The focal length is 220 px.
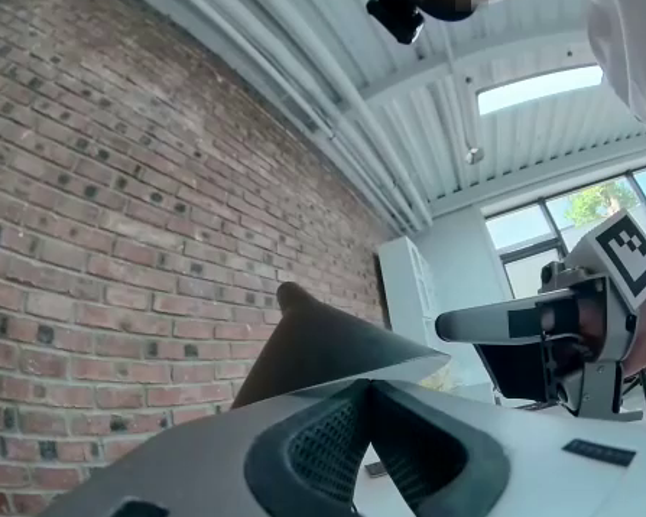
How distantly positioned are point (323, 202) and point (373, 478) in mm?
1364

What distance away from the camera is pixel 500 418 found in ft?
0.152

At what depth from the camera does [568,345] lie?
0.100 meters

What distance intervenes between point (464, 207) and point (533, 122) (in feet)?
4.446

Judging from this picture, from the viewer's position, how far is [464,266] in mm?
2283

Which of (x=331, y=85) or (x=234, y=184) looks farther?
(x=331, y=85)

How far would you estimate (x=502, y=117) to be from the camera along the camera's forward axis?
58.97 inches

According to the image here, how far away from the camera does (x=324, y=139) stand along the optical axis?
1516 mm

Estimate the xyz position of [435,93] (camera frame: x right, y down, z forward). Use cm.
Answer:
(86.6, -142.3, 144.5)

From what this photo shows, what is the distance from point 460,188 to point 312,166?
2.181 m

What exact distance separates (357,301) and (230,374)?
876 millimetres

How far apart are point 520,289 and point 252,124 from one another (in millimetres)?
3139

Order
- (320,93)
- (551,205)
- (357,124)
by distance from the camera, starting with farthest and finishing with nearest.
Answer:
(551,205) > (357,124) > (320,93)

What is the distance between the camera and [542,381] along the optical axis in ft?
0.358

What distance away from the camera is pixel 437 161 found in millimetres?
2118

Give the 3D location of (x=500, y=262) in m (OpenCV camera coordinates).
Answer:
(2.079, 0.009, 2.050)

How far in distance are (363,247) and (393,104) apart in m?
1.250

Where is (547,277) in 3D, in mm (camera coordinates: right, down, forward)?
(201, 14, 134)

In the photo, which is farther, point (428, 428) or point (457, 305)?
point (457, 305)

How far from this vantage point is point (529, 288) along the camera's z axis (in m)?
1.940

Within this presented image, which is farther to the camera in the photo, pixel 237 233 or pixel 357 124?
pixel 357 124

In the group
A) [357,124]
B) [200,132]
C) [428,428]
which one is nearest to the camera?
[428,428]

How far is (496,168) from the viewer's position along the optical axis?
6.879ft
